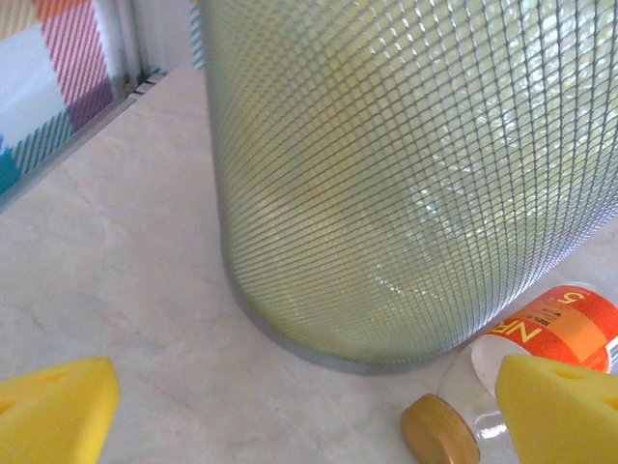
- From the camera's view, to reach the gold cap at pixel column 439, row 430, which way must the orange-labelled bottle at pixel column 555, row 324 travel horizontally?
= left
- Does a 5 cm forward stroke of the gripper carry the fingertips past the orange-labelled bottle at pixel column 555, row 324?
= nope
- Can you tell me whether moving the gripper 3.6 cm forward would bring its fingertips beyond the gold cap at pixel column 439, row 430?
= nope
